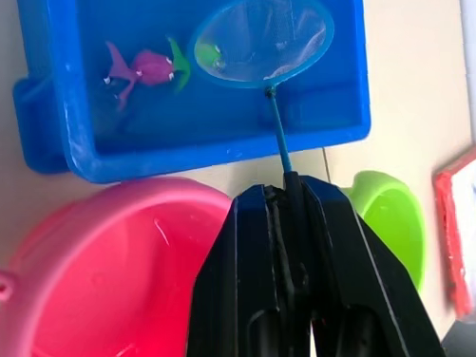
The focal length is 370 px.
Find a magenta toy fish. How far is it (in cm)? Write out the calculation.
Position in the image: (153, 68)
Endpoints: (108, 75), (189, 70)
Size in pixels = √((189 - 108)² + (75 - 70)²) = 81 px
True size ≈ 4.6 cm
Distance = focal length × true size / size in pixels = 370 × 4.6 / 81 = 21.0 cm
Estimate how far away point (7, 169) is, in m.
0.17
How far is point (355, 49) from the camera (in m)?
0.24
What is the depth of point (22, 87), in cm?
17.0
